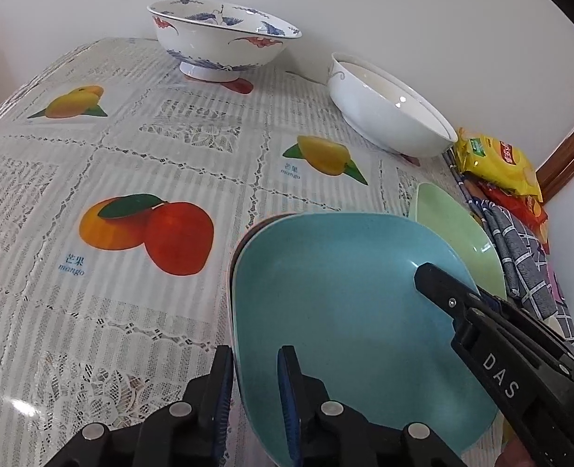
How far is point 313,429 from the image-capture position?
67 mm

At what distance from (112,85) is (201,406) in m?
0.309

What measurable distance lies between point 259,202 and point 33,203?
0.159 m

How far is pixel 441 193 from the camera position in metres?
0.281

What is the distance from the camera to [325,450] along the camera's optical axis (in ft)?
0.196

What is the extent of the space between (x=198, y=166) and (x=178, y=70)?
0.187m

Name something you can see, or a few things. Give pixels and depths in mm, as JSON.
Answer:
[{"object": "pink plate", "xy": [254, 233], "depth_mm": 145}, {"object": "table", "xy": [72, 181], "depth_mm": 153}]

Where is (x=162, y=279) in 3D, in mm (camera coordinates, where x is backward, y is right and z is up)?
(-142, -66, -24)

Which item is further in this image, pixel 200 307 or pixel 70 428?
pixel 200 307

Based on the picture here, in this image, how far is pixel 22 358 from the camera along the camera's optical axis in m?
0.085

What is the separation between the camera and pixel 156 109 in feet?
0.744

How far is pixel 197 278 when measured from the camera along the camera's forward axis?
151 millimetres

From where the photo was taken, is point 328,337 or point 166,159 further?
point 166,159

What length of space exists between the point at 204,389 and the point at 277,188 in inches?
6.36

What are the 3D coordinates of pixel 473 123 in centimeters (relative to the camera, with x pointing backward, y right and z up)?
(-46.8, 38.4, 24.2)

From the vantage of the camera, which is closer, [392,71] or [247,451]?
[247,451]

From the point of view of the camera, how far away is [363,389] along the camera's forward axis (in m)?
0.137

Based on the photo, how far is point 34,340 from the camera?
0.093m
